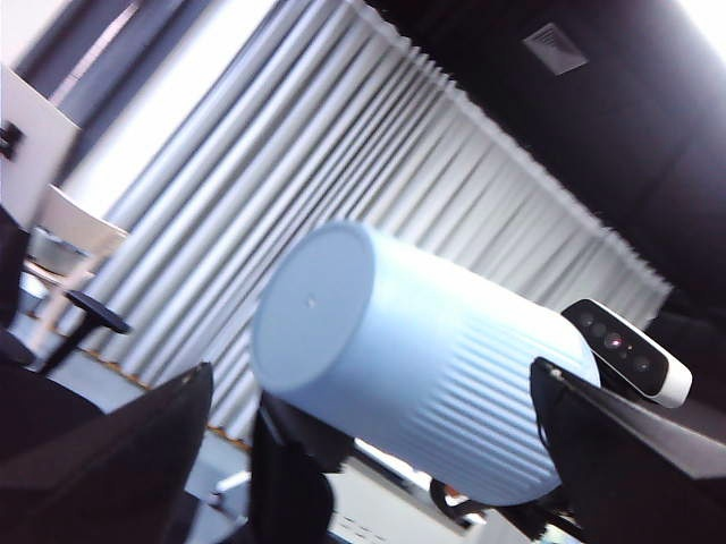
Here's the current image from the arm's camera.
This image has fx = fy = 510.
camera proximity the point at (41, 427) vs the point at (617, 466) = the point at (617, 466)
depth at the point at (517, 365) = 169 mm
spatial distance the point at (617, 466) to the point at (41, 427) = 1814 mm
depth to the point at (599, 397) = 107 mm
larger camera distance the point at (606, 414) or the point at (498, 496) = the point at (498, 496)
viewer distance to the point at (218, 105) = 2773 mm
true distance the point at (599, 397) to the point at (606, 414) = 8 mm
